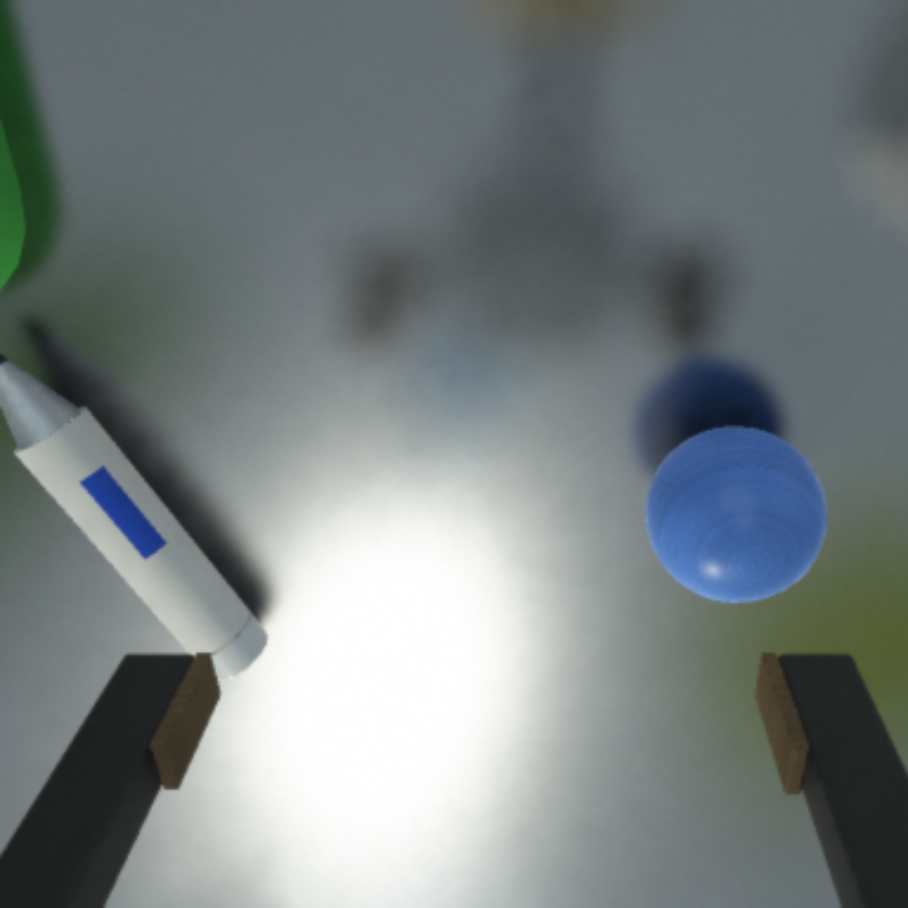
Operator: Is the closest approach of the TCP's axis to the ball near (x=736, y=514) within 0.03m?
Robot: No
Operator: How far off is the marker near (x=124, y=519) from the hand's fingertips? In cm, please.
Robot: My estimate: 11.3cm.
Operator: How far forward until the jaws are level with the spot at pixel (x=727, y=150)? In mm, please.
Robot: Roughly 76mm ahead of the tips.
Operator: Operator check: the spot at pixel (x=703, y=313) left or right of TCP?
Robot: I'd say right.
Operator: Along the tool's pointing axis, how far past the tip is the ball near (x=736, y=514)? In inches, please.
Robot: Around 1.6in to go.
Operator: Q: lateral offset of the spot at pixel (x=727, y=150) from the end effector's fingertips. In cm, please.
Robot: About 4.7cm right.
